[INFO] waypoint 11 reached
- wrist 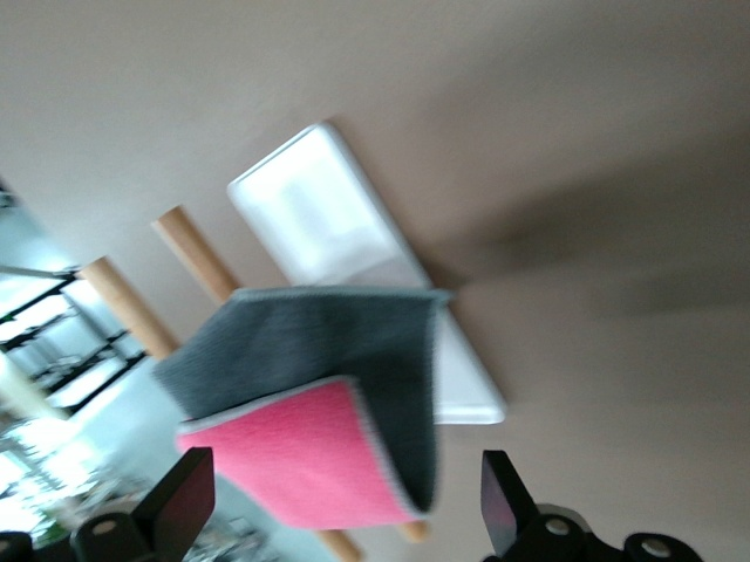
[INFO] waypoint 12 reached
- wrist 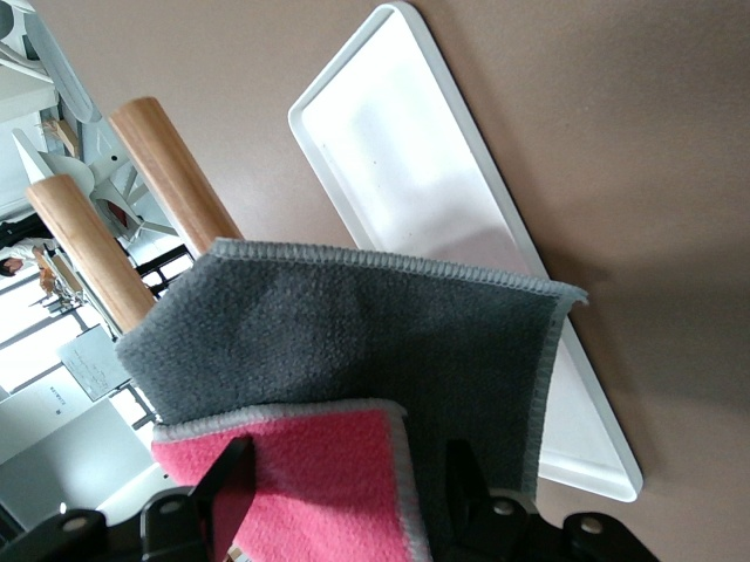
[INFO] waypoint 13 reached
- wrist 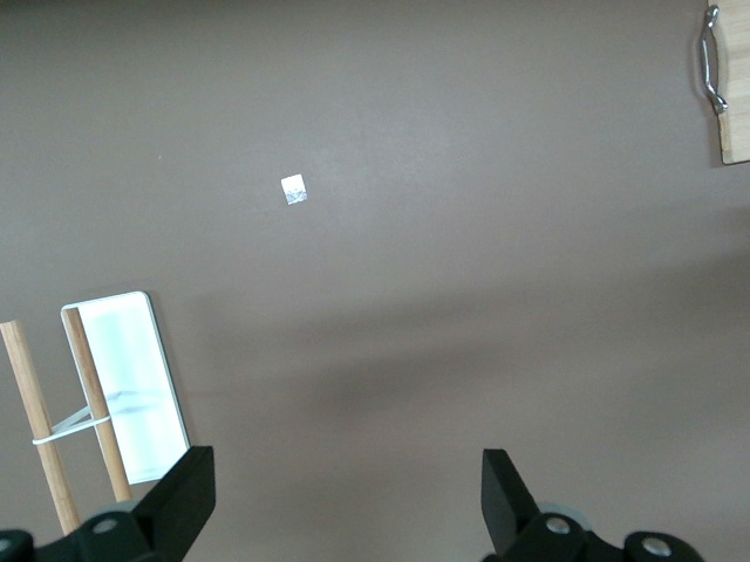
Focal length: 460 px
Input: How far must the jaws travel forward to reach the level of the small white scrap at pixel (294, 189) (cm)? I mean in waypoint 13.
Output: Roughly 38.9 cm
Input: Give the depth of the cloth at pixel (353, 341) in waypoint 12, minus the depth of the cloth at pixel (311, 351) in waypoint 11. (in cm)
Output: -8.5 cm
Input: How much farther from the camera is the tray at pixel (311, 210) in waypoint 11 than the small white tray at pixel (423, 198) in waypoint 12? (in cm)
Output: 9.5 cm
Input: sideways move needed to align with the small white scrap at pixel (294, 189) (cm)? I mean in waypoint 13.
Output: Left by 9.0 cm
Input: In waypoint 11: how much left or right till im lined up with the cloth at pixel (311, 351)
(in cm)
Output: Left by 2.3 cm
